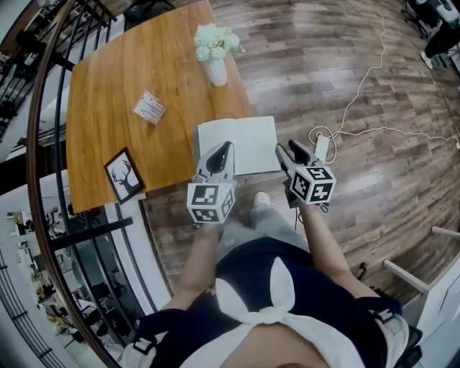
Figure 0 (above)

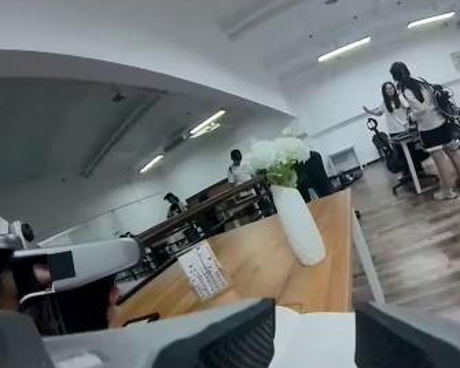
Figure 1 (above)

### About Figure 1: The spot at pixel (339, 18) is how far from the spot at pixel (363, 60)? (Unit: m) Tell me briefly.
Close to 1.47m.

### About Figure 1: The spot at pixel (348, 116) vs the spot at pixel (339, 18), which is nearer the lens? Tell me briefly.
The spot at pixel (339, 18) is in front.

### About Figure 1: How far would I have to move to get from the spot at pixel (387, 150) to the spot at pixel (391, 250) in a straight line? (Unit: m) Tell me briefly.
Close to 1.60m.

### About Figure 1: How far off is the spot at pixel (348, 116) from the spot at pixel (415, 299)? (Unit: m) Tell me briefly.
It's about 5.15m.

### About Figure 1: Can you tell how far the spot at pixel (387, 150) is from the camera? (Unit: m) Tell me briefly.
Close to 2.20m.

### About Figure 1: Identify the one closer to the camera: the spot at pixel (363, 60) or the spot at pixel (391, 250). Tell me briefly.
The spot at pixel (391, 250) sits closer.

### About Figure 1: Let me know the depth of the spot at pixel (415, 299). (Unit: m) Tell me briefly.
The camera is 0.73m from the spot at pixel (415, 299).

